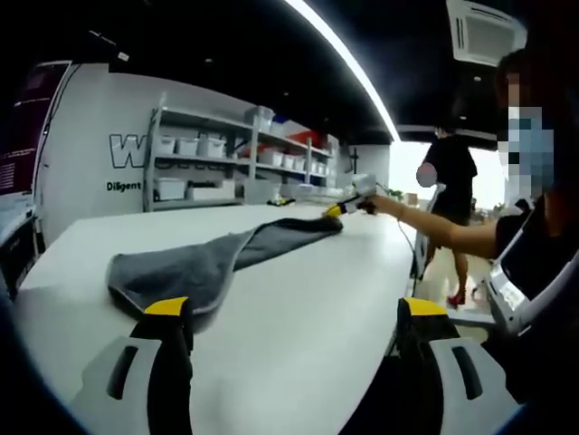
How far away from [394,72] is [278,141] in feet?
8.668

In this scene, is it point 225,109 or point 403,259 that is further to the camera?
point 225,109

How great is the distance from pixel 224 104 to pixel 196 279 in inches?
137.83

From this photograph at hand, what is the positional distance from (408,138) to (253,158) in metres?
4.922

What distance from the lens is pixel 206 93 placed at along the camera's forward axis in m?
2.516

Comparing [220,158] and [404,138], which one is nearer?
[220,158]

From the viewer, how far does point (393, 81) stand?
103.72 inches

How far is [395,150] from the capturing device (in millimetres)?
5218

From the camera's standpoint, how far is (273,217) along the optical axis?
3.016 ft

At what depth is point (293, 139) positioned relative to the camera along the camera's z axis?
4.558 meters

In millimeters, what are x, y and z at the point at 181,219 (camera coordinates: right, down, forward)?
(-506, 13, 763)

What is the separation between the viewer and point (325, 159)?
520.5 centimetres

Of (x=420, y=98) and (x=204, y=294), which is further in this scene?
(x=420, y=98)

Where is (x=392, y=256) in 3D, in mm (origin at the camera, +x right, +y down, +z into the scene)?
(246, 97, 428)

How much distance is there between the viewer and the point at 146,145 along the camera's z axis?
1.925m

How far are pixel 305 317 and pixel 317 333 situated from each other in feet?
0.105

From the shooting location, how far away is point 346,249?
0.479m
